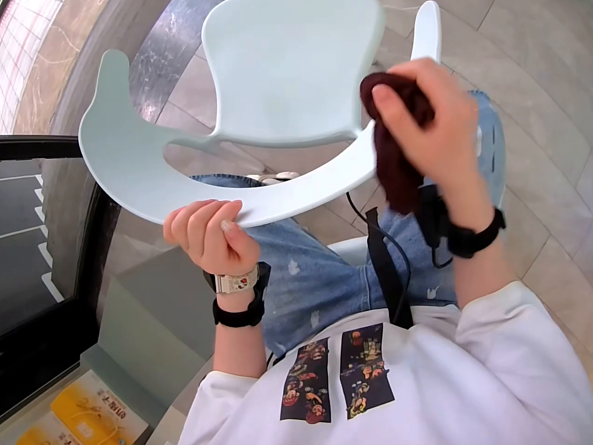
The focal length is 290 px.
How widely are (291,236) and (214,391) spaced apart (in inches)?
11.29

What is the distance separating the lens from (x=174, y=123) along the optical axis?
105.0cm

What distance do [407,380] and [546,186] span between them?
1090 millimetres

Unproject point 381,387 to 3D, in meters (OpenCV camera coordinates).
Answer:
(0.078, 0.155, 0.227)

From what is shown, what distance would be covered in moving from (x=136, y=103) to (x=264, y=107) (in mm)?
904

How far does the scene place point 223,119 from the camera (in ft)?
1.777

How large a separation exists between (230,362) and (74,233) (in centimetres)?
160.4

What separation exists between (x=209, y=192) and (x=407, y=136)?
216 millimetres

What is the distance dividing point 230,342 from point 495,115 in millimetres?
580

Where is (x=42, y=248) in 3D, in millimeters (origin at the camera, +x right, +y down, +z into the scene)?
(-2357, 243, 1839)

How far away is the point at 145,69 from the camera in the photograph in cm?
103.3

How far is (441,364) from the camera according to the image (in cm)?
21.5

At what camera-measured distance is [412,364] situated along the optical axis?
0.767 feet

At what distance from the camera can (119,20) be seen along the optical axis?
1.321 m

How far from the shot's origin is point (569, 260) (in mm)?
827

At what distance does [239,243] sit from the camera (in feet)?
0.767

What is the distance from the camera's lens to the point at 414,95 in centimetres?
17.5

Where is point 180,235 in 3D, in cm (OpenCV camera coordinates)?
(-10.0, 1.2, 23.2)
